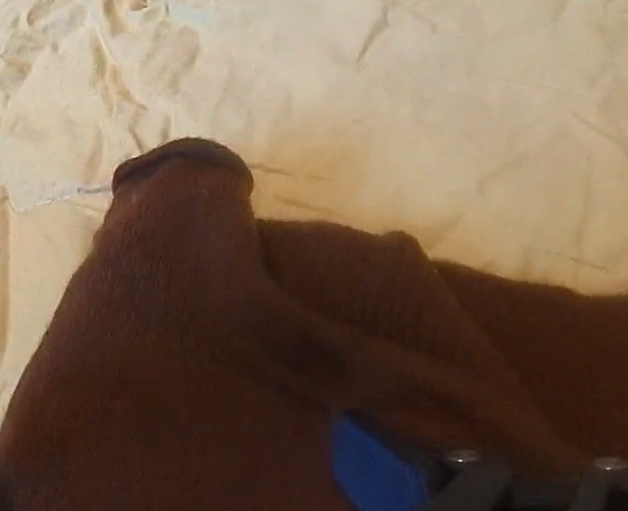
**If you measured straight from point (x=291, y=176) to the yellow flowered bedspread seen at (x=340, y=19) with a ruler, what would you get?**
0.100 meters

**What's the as-the-crow-flies distance from point (x=148, y=221) to point (x=599, y=28)?**
0.215 meters

**Work out how far point (x=26, y=458) is from the camera's viewpoint.**
0.141 meters

**the camera and the yellow flowered bedspread seen at (x=340, y=19) more than 0.1 meters apart? (Y/N)**
Y

**What depth does the camera see point (x=621, y=35) at?**
0.262 meters

**Calculate the distance from point (x=621, y=35) to point (x=300, y=108).**
0.148 meters

**depth from camera for point (x=148, y=221)**
0.178 meters

